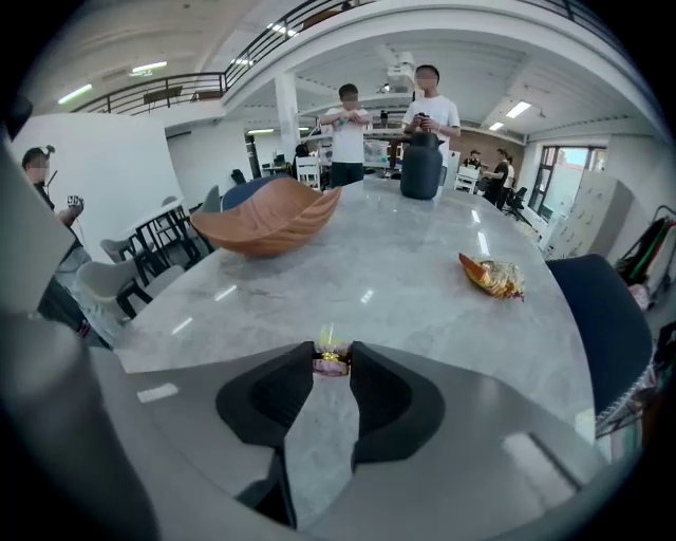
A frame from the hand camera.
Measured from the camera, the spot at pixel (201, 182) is 373.9 cm away.
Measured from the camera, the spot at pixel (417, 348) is 13.1 cm away.
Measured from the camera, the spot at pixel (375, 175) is 201.2 cm away.
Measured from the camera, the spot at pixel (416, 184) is 45.4 cm away.
